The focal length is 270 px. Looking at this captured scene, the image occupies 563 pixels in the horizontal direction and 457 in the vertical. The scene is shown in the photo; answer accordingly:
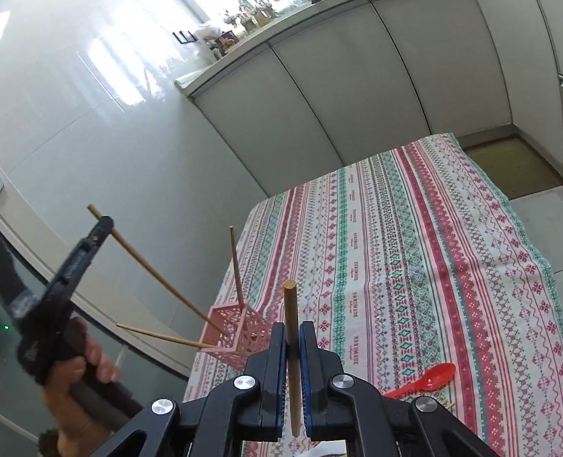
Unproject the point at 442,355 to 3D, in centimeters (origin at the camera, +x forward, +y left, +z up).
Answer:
(24.9, -19.0, -14.5)

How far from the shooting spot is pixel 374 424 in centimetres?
4.9

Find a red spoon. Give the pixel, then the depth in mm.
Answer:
(428,380), 233 mm

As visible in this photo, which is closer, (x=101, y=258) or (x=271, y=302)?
(x=271, y=302)

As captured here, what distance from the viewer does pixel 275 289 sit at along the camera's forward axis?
50.6 centimetres

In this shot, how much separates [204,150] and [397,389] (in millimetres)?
1017

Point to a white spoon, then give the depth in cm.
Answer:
[321,451], 23.5 cm

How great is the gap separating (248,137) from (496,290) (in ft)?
3.534

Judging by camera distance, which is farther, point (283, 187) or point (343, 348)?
point (283, 187)

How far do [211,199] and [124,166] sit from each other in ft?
1.195

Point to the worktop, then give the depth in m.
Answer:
(445,239), 0.365 m

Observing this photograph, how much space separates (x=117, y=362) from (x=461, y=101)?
134.3cm

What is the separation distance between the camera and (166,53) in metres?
0.956

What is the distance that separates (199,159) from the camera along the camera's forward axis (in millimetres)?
980

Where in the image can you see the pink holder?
[236, 332]

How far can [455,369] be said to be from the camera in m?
0.226

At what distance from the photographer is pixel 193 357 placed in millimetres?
542

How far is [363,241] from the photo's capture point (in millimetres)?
465

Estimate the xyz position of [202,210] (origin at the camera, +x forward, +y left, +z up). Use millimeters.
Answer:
(920, 277, 67)

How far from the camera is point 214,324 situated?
376 millimetres
